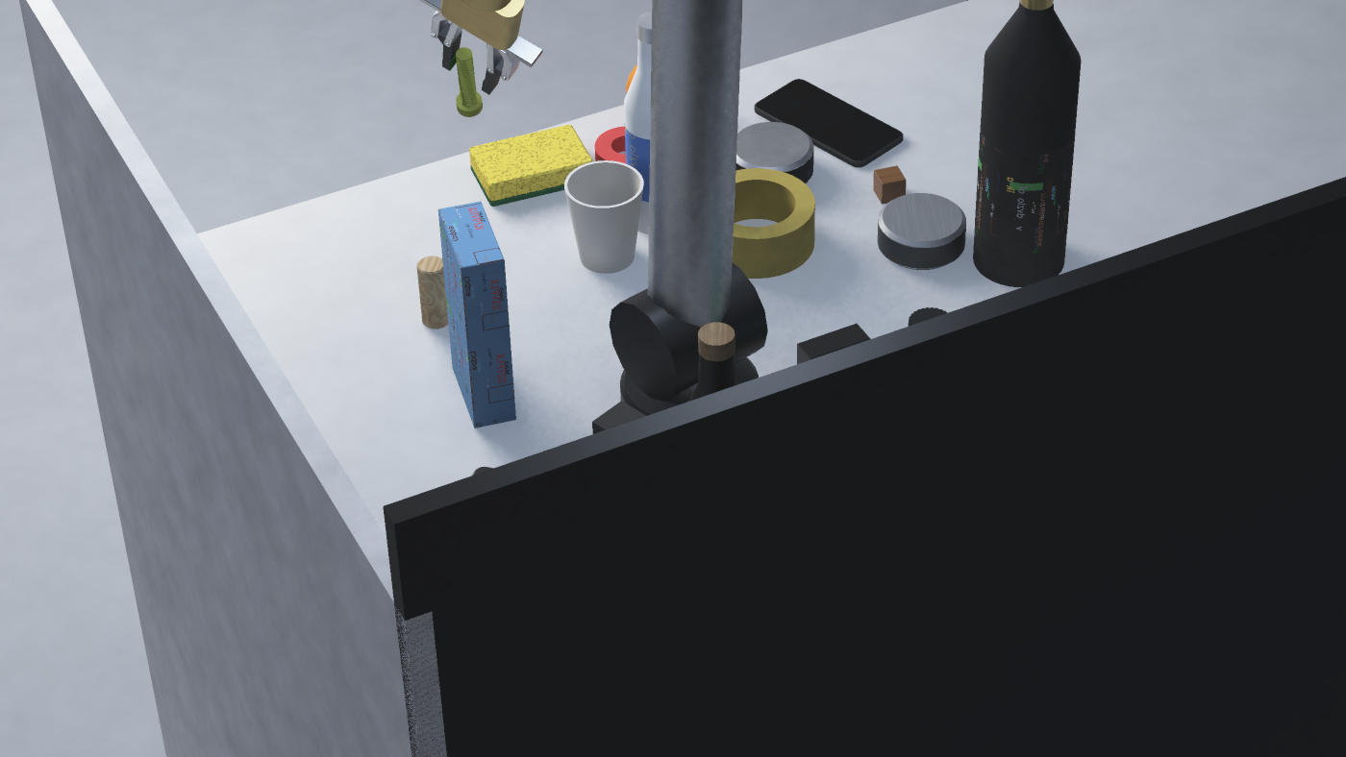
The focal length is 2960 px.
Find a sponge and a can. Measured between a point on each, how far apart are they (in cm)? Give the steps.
Sponge: pixel (527, 164), depth ≈ 294.3 cm
Can: pixel (921, 231), depth ≈ 283.5 cm
Gap in the image plane ≈ 39.0 cm
Depth gap = 294.3 - 283.5 = 10.8 cm
Total distance = sqrt(gap in the image plane^2 + depth gap^2) = sqrt(39.0^2 + 10.8^2) = 40.5 cm
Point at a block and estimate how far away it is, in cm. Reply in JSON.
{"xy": [888, 183], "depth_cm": 291.3}
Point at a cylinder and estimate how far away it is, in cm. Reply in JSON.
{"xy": [432, 292], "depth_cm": 276.2}
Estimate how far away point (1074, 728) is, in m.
2.48
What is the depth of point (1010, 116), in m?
2.70
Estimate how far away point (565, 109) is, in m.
4.28
